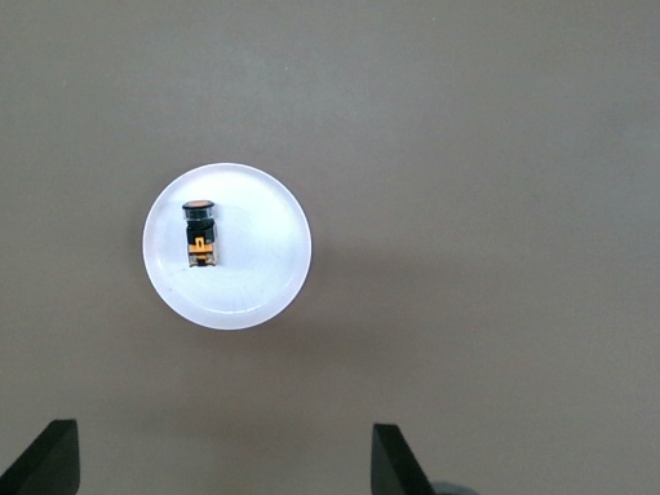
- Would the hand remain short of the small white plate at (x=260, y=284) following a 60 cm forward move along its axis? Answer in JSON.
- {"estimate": false}
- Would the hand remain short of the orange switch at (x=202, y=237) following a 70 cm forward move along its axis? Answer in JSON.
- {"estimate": false}
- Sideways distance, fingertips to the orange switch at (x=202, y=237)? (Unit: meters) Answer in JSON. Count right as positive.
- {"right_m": -0.049}
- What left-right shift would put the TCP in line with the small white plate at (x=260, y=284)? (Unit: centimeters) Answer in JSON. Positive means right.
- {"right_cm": 1.2}
